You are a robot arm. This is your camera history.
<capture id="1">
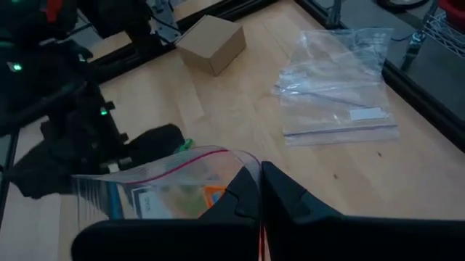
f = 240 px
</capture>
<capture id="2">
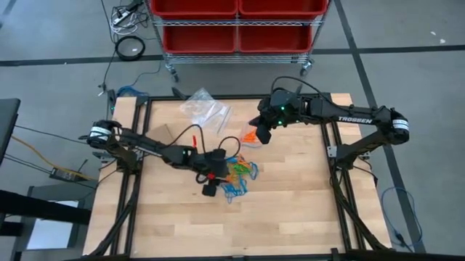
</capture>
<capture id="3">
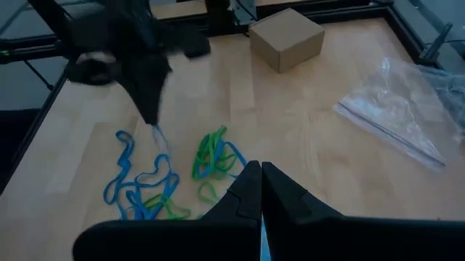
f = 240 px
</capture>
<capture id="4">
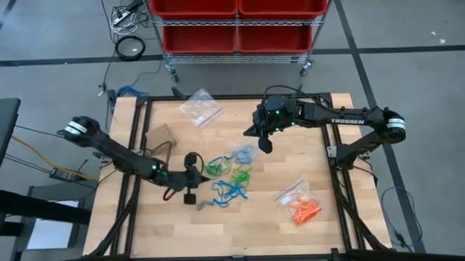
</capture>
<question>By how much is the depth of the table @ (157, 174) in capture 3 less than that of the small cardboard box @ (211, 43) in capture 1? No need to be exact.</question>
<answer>103 millimeters</answer>
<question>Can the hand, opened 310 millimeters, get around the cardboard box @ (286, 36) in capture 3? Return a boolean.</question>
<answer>true</answer>
